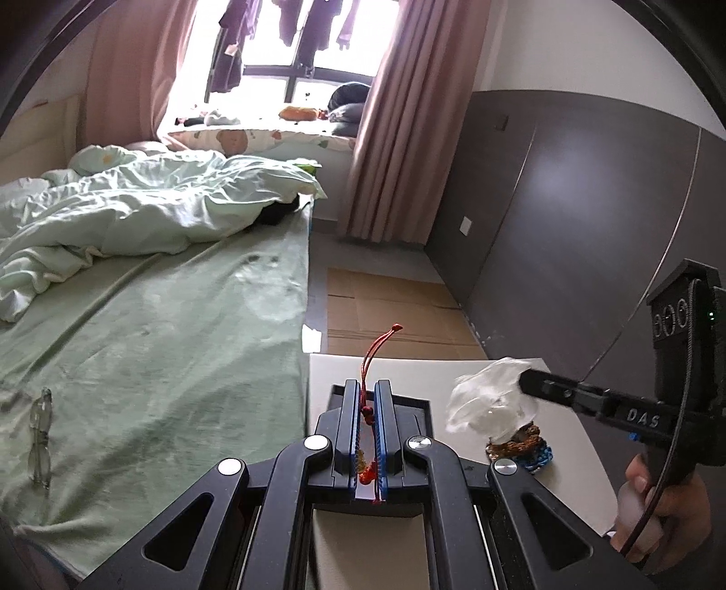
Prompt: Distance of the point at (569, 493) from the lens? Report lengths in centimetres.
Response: 25

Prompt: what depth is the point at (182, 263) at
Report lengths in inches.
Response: 18

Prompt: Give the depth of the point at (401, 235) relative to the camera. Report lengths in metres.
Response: 1.75

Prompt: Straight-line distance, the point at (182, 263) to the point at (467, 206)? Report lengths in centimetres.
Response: 137

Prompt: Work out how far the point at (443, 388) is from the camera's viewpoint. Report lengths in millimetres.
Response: 372

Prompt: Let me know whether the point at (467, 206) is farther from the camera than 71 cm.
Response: Yes.

